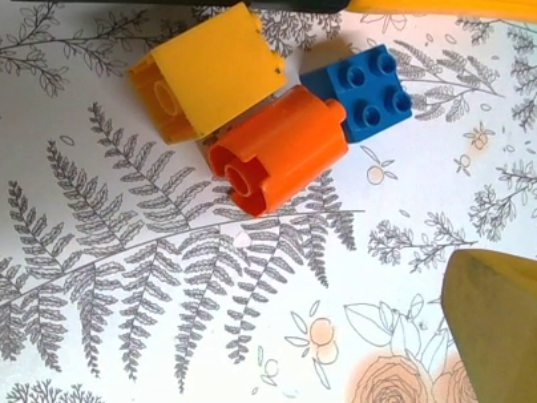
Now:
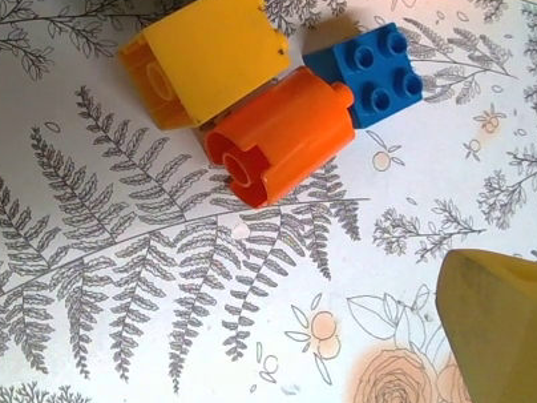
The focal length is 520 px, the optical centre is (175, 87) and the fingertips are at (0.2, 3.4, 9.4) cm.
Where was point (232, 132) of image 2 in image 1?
[233, 145]
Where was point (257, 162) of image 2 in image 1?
[256, 173]
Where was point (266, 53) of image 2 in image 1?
[264, 72]
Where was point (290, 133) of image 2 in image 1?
[288, 146]
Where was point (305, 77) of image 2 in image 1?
[301, 95]
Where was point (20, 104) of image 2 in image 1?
[37, 119]
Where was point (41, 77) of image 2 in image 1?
[57, 94]
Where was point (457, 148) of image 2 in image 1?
[448, 163]
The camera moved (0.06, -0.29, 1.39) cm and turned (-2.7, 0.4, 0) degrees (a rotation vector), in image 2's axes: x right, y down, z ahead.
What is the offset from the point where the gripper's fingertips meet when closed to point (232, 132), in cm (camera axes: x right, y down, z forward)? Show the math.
Match in image 1: (233, 145)
Lens distortion: small
With the camera's turn undone = (233, 145) rotated by (2.7, -0.4, 0) degrees = (229, 120)
Parallax in y = 120 - 132 = -12 px
Pixels from centre = 120 - 87 = 33 px
Depth = (focal length × move down - pixels from centre × move ahead) / parallax = (520 × (-0.29) - 33 × 1.39) / (-12) = (-150.8 - 45.87) / (-12) = -196.67 / (-12) = 16.4 cm
Right of the camera = (x - centre x) × depth / focal length = (232 - 175) × 16.4 / 520 = 1.8 cm
Down from the camera = (y - centre y) × depth / focal length = (132 - 87) × 16.4 / 520 = 1.4 cm
Offset = (right, down, depth) - fingertips = (1.8, 1.4, 16.4) - (0.2, 3.4, 9.4) = (1.6, -2.0, 7.0) cm
Between the fingers? no
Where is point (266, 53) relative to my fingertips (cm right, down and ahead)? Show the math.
Match in image 1: (264, 72)
Lens distortion: small
With the camera's turn undone = (264, 72) rotated by (2.7, -0.4, 0) degrees = (260, 47)
Parallax in x = 260 - 266 = -6 px, too small to triangulate
Depth by eye ≈ 15.8 cm
Right of the camera = (x - centre x) × depth / focal length = (266 - 175) × 15.8 / 520 = 2.8 cm
Down from the camera = (y - centre y) × depth / focal length = (53 - 87) × 15.8 / 520 = -1.0 cm
Offset = (right, down, depth) - fingertips = (2.8, -1.0, 15.8) - (0.2, 3.4, 9.4) = (2.6, -4.4, 6.4) cm
Between the fingers? no
